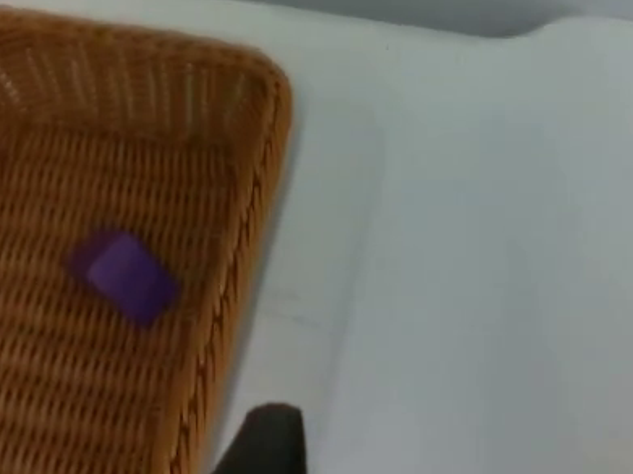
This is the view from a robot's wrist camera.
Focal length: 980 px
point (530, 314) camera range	0.507 metres
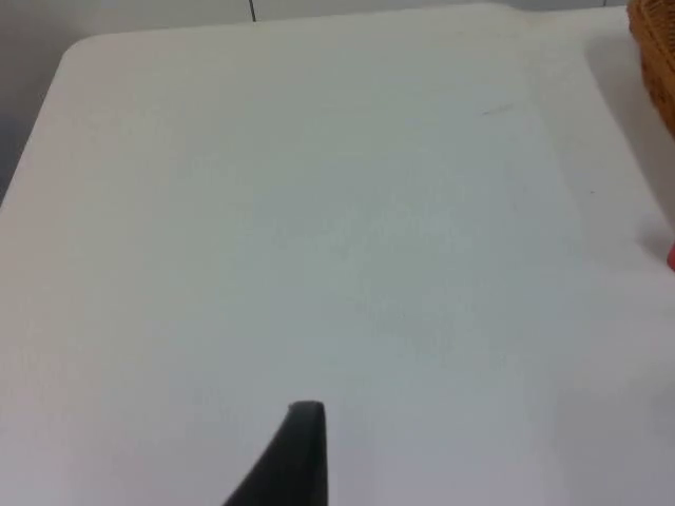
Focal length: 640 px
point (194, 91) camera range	0.664 metres
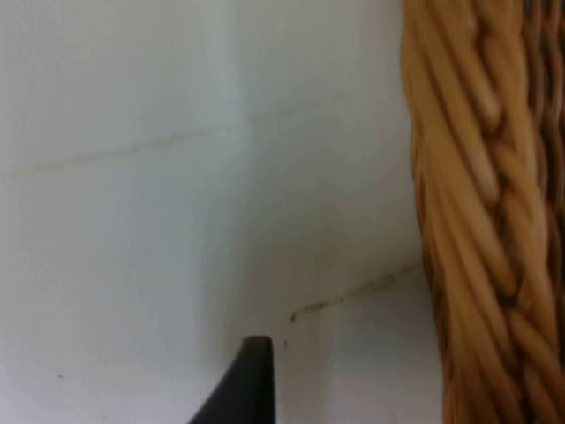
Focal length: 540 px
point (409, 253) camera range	0.147 metres
